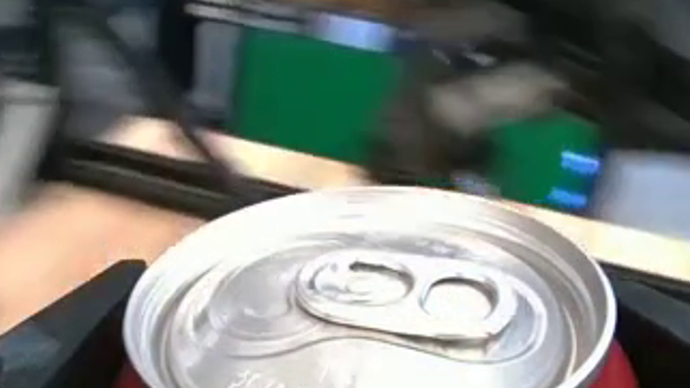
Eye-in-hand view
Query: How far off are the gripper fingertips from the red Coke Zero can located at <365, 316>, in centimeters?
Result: The straight-line distance between the gripper tips and the red Coke Zero can located at <365, 316> is 3.1 cm.
